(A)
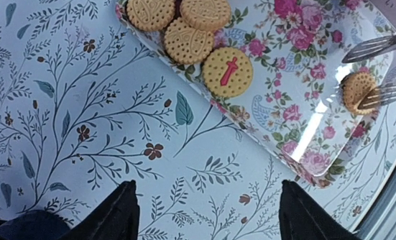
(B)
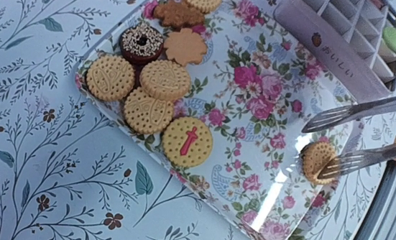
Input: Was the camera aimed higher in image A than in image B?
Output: No.
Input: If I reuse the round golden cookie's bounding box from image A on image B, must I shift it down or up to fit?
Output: Down.
